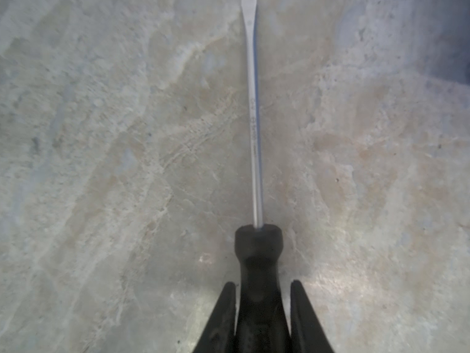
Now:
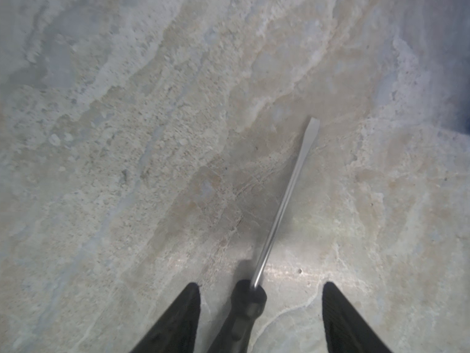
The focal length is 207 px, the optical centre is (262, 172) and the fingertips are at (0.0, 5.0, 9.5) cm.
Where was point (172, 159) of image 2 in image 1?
[86, 124]
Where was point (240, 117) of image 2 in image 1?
[163, 69]
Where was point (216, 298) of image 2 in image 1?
[146, 292]
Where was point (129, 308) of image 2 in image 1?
[50, 299]
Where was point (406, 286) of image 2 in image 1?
[389, 288]
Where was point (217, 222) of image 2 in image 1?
[143, 200]
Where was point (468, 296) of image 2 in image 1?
out of view
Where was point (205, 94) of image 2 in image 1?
[120, 43]
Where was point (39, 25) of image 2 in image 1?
out of view
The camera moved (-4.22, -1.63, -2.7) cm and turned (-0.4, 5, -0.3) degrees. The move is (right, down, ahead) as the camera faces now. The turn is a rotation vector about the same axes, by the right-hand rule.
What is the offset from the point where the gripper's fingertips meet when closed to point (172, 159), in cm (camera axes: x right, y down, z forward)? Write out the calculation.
Same point in image 1: (86, 124)
Lens distortion: small
With the camera's turn undone = (86, 124) rotated by (0.4, -5, 0.3) degrees = (52, 117)
Parallax in x = 52 - 172 = -120 px
Pixels from centre = 52 - 262 = -210 px
Depth = (focal length × move right - pixels from centre × move ahead) / parallax = (207 × (-4.22) - (-210) × (-2.7)) / (-120) = (-873.54 - 567) / (-120) = -1440.54 / (-120) = 12.0 cm
Right of the camera = (x - centre x) × depth / focal length = (172 - 262) × 12.0 / 207 = -5.2 cm
Down from the camera = (y - centre y) × depth / focal length = (159 - 172) × 12.0 / 207 = -0.8 cm
Offset = (right, down, depth) - fingertips = (-5.2, -0.8, 12.0) - (0.0, 5.0, 9.5) = (-5.2, -5.8, 2.5) cm
Between the fingers? no
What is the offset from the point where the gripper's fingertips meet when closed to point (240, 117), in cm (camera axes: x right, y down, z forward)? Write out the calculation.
Same point in image 1: (163, 69)
Lens distortion: small
With the camera's turn undone = (163, 69) rotated by (0.4, -5, 0.3) degrees = (140, 62)
Parallax in x = 140 - 240 = -100 px
Pixels from centre = 140 - 262 = -122 px
Depth = (focal length × move right - pixels from centre × move ahead) / parallax = (207 × (-4.22) - (-122) × (-2.7)) / (-100) = (-873.54 - 329.4) / (-100) = -1202.94 / (-100) = 12.0 cm
Right of the camera ≈ -1.3 cm
Down from the camera ≈ -3.0 cm
Offset = (right, down, depth) - fingertips = (-1.3, -3.0, 12.0) - (0.0, 5.0, 9.5) = (-1.3, -8.0, 2.5) cm
Between the fingers? no
